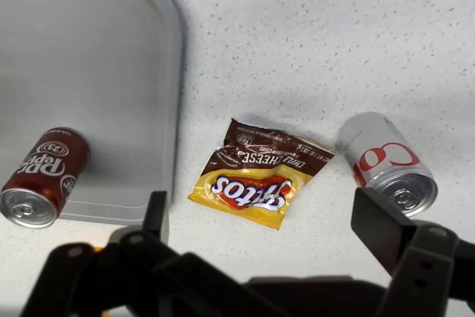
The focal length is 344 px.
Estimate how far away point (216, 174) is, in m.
0.399
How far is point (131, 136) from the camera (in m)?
0.393
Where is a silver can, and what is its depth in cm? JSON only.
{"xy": [384, 161], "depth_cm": 29.3}
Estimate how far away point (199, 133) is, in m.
0.388
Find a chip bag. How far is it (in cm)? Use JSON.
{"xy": [263, 172], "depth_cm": 37.5}
